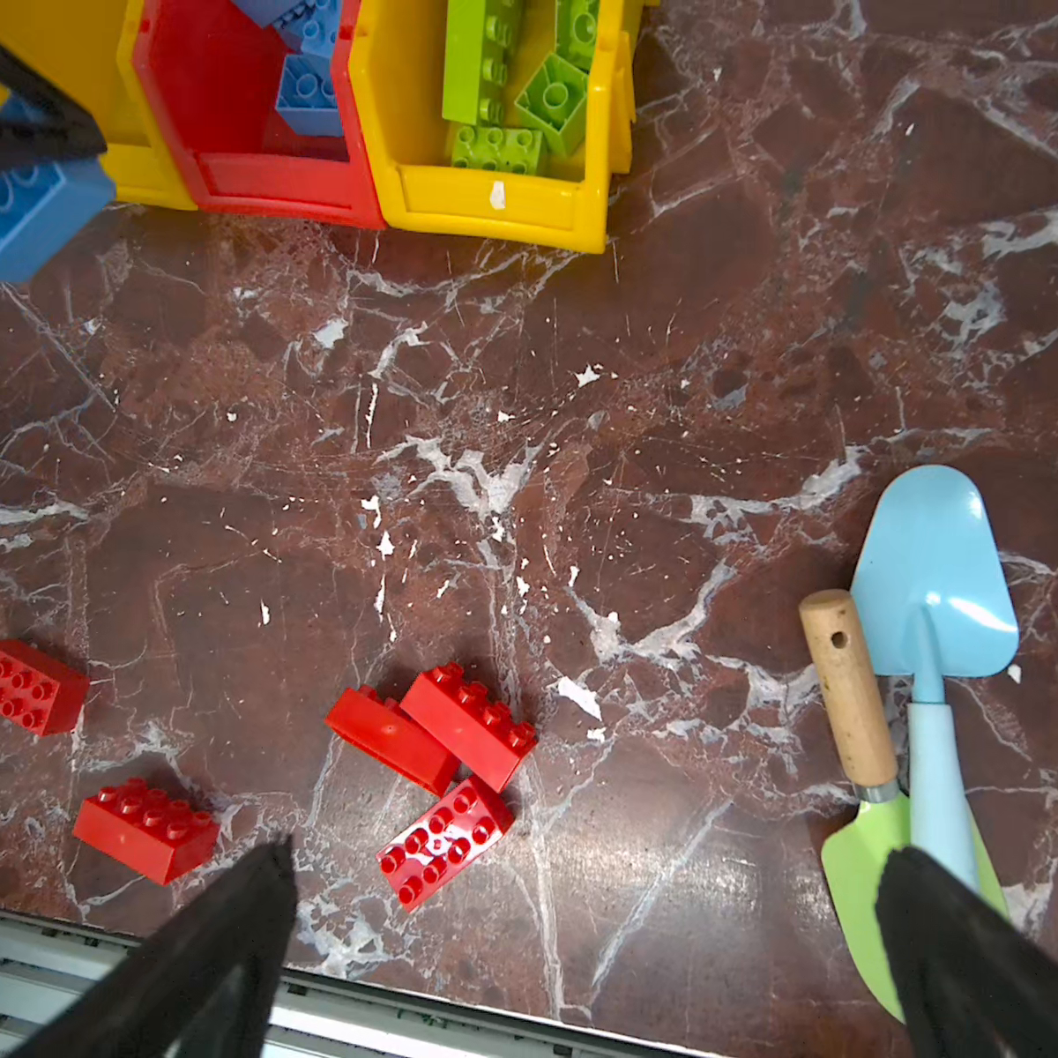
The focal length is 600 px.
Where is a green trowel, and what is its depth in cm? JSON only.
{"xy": [860, 846], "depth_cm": 26.8}
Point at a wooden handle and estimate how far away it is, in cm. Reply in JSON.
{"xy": [838, 644], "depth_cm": 25.5}
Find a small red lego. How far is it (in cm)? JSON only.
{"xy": [20, 681], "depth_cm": 35.2}
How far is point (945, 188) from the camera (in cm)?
29.2
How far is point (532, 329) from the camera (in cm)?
32.8
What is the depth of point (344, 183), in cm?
30.9
